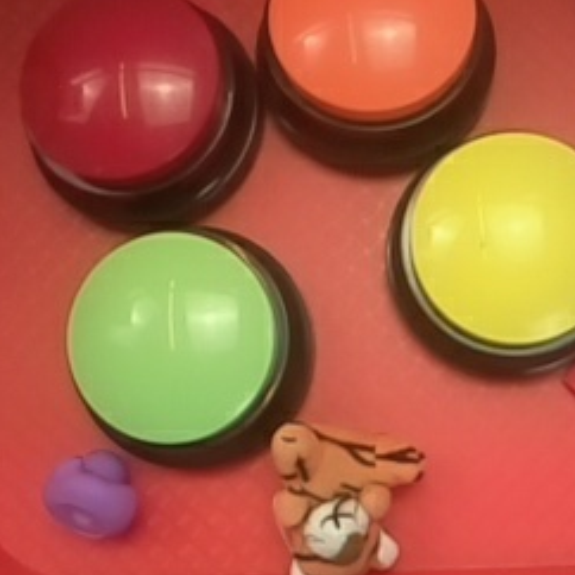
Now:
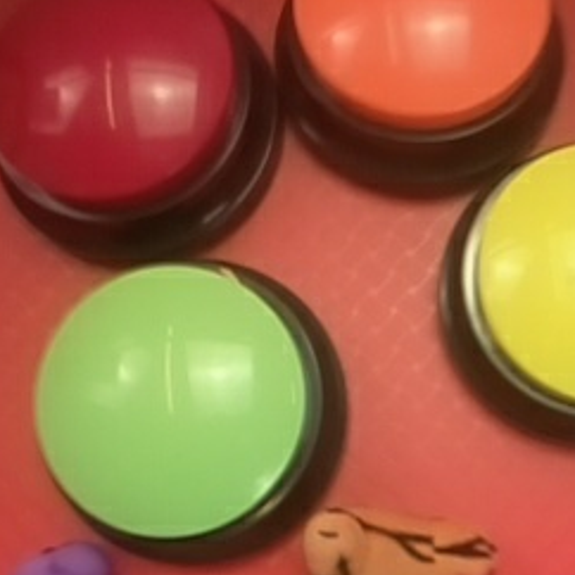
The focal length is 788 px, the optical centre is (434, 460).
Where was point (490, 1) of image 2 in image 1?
[427, 15]
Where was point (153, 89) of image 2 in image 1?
[157, 86]
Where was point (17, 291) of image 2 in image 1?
[51, 250]
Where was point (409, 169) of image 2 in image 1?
[365, 152]
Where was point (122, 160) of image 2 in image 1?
[133, 147]
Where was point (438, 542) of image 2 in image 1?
[378, 451]
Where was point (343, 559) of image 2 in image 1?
[300, 459]
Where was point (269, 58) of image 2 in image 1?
[252, 58]
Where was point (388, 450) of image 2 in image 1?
[345, 380]
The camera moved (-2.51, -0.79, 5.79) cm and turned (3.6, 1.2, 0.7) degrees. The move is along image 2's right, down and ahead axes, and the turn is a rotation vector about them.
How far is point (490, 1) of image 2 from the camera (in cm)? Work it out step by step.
Match in image 1: (427, 15)
Lens distortion: too large to triangulate
Depth ≈ 21.1 cm
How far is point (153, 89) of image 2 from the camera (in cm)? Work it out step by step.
Match in image 1: (157, 86)
Lens distortion: too large to triangulate
Depth ≈ 20.8 cm
